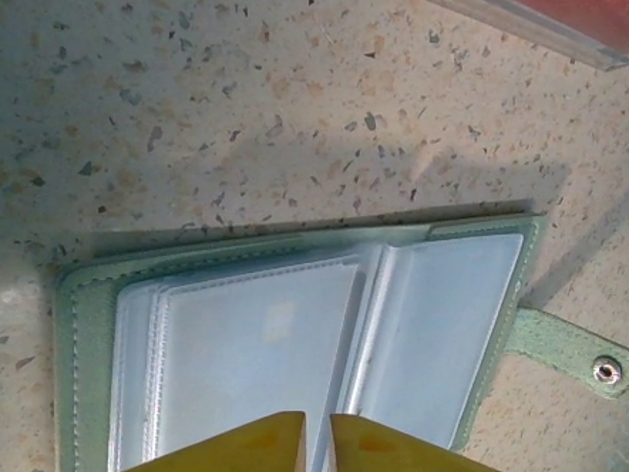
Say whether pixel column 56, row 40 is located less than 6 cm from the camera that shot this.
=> No.
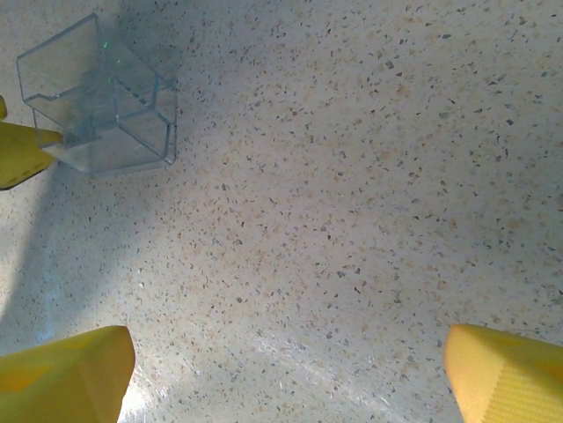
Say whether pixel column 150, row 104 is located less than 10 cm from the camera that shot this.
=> No.
